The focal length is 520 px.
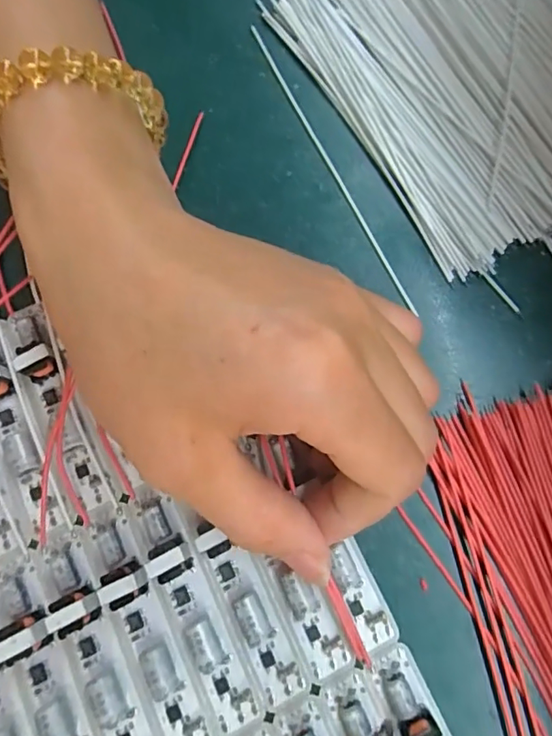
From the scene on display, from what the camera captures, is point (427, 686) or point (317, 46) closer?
point (427, 686)

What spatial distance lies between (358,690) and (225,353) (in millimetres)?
116

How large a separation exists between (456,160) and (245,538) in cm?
15.5

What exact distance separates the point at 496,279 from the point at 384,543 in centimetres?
10.1

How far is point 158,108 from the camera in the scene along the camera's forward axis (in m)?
0.165

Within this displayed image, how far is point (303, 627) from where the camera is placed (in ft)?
0.543

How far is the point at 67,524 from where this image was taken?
174 mm

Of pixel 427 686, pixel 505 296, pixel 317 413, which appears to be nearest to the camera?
pixel 317 413

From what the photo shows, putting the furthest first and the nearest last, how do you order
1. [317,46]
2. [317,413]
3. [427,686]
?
[317,46], [427,686], [317,413]

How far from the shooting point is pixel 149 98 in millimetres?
160

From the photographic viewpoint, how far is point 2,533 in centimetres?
17.3

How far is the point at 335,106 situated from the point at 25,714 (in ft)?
0.755

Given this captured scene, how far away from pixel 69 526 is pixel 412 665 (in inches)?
4.50

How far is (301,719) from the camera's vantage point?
160 mm

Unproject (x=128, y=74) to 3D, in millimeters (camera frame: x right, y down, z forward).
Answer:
(-43, -86, 149)

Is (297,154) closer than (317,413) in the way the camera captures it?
No

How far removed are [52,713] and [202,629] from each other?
45mm

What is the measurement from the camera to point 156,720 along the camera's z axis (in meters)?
0.162

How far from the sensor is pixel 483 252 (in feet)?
0.609

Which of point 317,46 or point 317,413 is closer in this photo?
point 317,413

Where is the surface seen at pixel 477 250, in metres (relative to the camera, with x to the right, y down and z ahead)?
(0.074, -0.044, 0.186)

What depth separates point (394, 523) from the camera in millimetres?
170

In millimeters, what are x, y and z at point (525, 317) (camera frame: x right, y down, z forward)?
(90, -19, 182)
